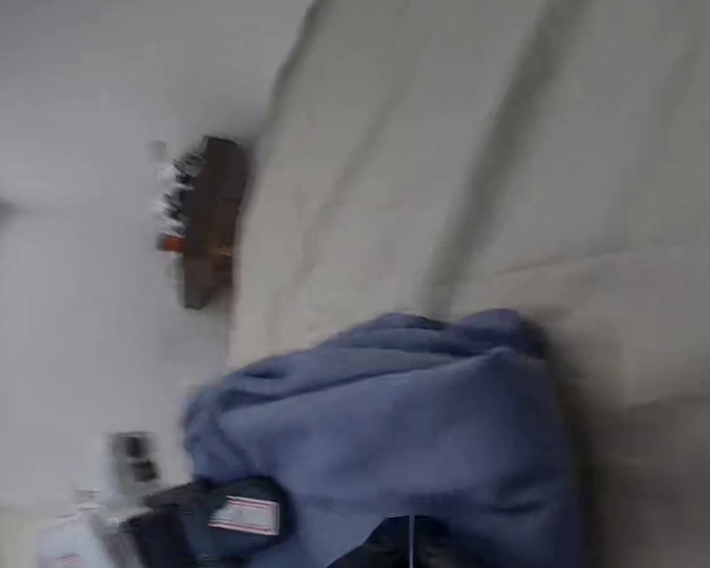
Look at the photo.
Tell me how far into the scene pixel (110, 225) sits, measured from the camera.
84.8 inches
Please report the distance between the lens and pixel (102, 418).
72.1 inches
Camera-to-pixel (425, 87) range?
8.6 inches
Along the viewing direction, how far away is pixel (504, 332)?
4.6 inches
For my depth test, please say which of pixel (530, 127) and pixel (338, 168) is the farther object.
Pixel (338, 168)
What is the Euclidean distance between pixel (110, 225) and pixel (338, 168)?
96.2 inches
